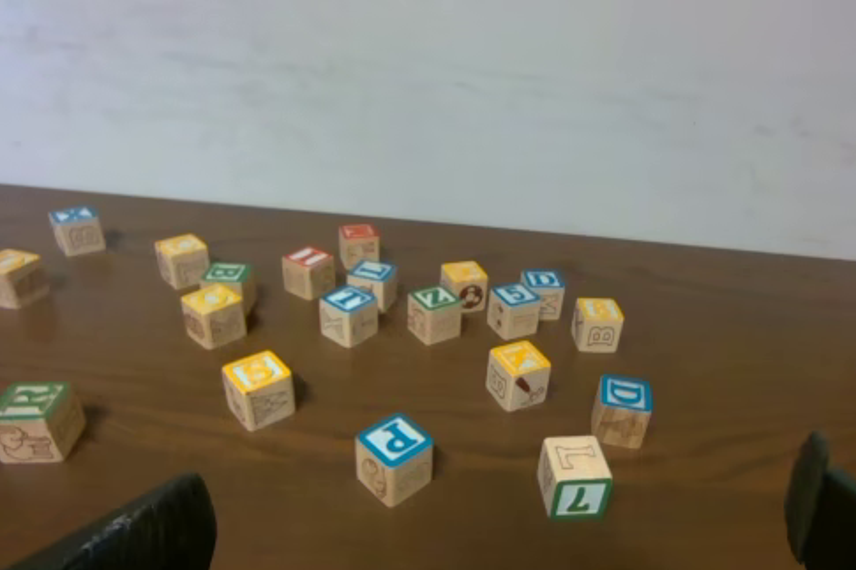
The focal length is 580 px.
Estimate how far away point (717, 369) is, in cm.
43.5
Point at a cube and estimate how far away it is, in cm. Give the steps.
Position in the image: (32, 422)
Endpoints: (33, 383), (33, 463)
Size in the image = 463 - 383 = 80 px
Real size ≈ 4.1 cm
Depth = focal length × real size / size in the image = 580 × 4.1 / 80 = 29.7 cm
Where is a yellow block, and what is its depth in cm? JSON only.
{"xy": [260, 369], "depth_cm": 33.2}
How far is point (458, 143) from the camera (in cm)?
57.9
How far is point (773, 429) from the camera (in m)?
0.380
